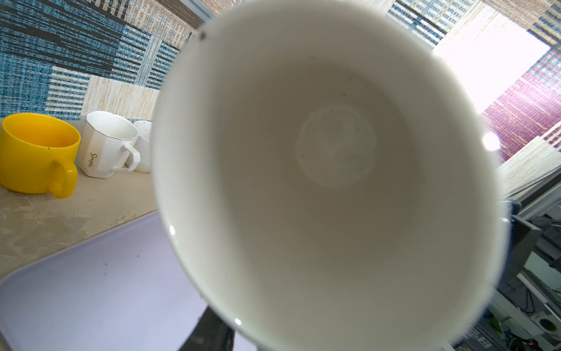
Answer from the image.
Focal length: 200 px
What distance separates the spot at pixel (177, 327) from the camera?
About 309 millimetres
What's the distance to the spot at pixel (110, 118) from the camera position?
About 410 millimetres
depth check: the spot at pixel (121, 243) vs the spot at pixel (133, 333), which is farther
The spot at pixel (121, 243)
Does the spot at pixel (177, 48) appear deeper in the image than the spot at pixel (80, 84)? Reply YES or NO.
YES
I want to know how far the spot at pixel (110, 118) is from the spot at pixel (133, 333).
About 371 millimetres
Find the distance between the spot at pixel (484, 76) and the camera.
About 520 millimetres
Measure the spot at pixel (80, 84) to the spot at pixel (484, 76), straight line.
About 1034 millimetres
